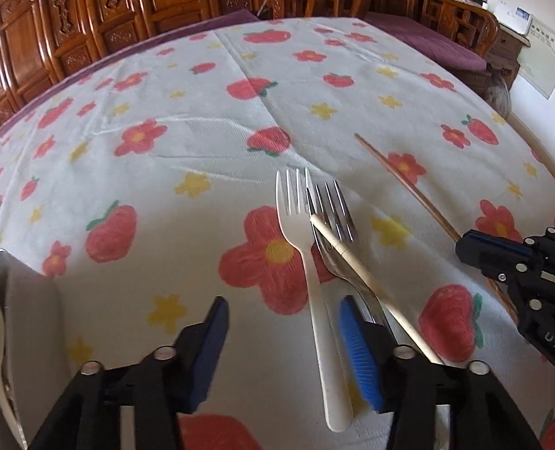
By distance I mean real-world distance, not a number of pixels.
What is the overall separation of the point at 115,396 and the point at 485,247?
7.50 inches

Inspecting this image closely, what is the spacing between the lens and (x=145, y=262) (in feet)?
0.505

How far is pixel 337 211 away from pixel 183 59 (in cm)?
33.9

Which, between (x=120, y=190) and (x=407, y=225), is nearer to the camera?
(x=407, y=225)

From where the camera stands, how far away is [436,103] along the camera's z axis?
0.247 m

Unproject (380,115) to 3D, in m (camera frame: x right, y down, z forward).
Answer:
(0.098, -0.106, 0.226)

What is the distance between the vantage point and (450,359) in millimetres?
114

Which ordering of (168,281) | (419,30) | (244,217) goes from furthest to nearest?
(419,30) > (244,217) > (168,281)

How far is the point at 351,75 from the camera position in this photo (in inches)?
10.69

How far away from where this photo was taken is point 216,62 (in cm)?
30.1

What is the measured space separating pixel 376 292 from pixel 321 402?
0.066 metres

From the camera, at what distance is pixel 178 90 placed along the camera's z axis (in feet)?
0.868

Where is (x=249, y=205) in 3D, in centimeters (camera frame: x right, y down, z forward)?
(-1.8, -1.3, 17.3)

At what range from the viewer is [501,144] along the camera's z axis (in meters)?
0.215

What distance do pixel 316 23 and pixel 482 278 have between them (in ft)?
1.673

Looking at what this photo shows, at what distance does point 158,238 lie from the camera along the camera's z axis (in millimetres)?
162

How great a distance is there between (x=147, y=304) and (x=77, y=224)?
0.105 metres

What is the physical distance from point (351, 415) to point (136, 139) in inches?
10.85

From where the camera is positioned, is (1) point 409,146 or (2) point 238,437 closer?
(2) point 238,437

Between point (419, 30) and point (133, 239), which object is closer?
point (133, 239)

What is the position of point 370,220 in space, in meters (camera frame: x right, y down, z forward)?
(0.060, -0.003, 0.164)

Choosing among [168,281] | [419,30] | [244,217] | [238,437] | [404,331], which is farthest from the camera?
[419,30]

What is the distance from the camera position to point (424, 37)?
0.650 m
